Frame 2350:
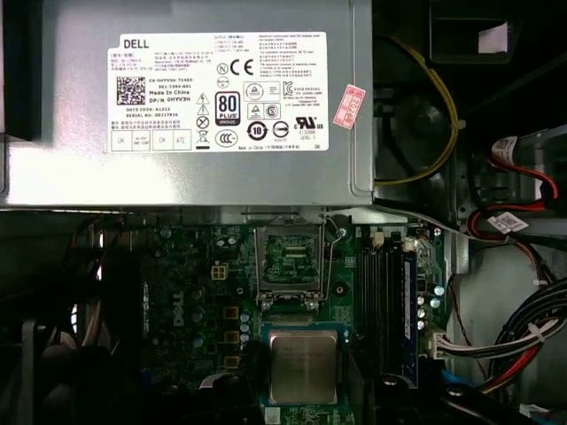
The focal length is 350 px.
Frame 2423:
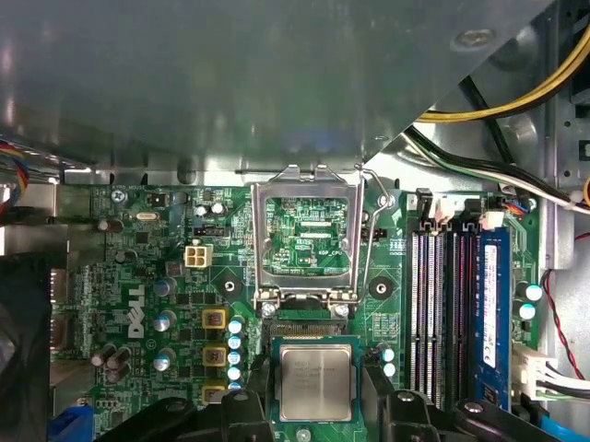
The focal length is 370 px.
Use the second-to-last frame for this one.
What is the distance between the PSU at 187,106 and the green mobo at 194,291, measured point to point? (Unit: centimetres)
around 16.9 cm

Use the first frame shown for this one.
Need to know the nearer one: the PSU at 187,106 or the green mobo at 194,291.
the PSU

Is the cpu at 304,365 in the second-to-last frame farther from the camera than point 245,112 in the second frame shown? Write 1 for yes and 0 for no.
1

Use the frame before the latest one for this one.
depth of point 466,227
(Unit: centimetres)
around 24.5 cm

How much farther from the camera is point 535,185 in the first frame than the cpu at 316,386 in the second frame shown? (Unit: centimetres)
11.9 cm

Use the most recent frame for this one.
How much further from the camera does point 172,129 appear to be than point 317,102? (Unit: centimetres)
around 2.6 cm

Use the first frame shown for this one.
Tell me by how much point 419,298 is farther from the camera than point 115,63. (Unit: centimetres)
around 13.0 cm

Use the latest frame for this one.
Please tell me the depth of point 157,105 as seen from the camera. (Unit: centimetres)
around 8.8 cm

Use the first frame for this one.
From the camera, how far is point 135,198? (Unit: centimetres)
around 12.3 cm

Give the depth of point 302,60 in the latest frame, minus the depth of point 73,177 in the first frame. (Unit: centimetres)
-6.0 cm

